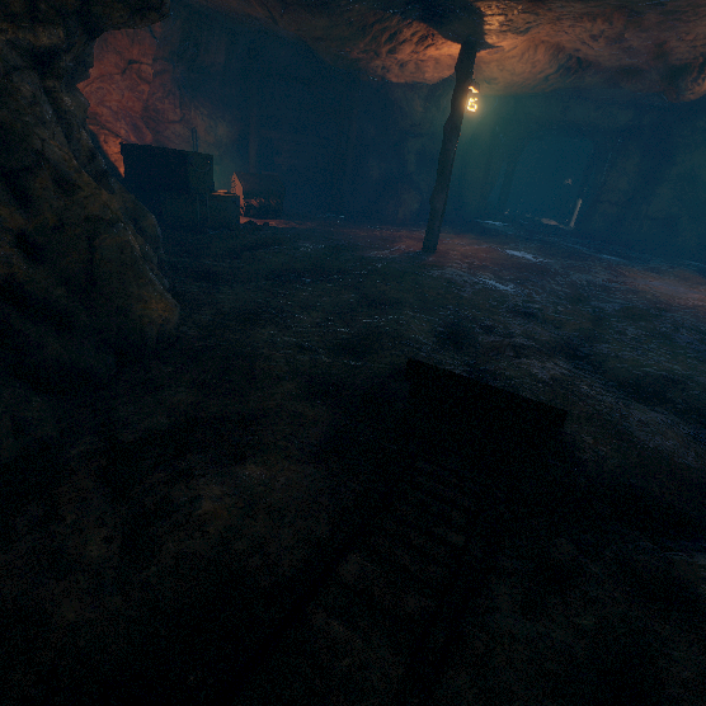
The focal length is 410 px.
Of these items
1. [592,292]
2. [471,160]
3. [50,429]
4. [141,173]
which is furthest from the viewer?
[471,160]

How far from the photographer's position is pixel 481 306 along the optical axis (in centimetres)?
746

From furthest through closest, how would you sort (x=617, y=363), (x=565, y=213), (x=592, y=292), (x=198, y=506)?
(x=565, y=213) > (x=592, y=292) > (x=617, y=363) > (x=198, y=506)

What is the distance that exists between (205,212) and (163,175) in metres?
1.22

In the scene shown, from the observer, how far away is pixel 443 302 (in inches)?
289

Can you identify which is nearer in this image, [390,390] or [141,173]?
[390,390]

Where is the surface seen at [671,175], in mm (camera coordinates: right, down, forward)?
(13100, -7238, 16949)

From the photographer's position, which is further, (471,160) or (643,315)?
(471,160)

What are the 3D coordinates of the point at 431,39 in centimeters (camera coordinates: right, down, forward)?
(196, -775, 1053)

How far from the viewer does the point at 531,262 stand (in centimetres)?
1171

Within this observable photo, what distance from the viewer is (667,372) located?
544 cm

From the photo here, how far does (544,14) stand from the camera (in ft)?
27.0

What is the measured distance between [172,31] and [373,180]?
789 centimetres

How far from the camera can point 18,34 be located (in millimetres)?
4427

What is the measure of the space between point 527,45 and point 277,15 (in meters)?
6.78

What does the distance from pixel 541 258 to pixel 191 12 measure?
12.3 metres

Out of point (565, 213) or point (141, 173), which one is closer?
point (141, 173)

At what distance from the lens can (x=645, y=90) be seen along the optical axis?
1180 cm

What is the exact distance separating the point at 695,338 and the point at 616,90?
1218 centimetres

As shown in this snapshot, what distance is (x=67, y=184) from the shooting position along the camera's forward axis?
4.41 meters

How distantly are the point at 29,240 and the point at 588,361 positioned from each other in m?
6.83

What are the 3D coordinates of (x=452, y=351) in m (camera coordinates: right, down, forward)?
(1.34, -0.01, 5.44)

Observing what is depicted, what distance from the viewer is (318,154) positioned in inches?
612
